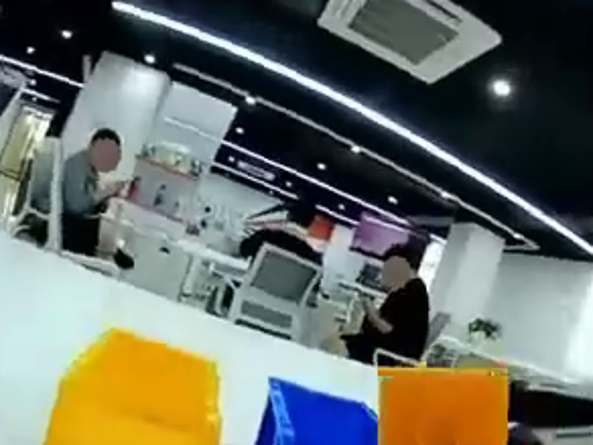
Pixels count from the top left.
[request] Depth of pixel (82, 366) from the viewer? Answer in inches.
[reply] 10.5 in
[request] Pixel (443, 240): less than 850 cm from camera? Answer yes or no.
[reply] yes
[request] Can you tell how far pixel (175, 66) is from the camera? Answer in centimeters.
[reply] 496.4 cm
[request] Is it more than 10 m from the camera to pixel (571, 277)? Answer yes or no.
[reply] no
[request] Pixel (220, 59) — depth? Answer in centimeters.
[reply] 450.7 cm
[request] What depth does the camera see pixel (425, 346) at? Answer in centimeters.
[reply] 243.7 cm
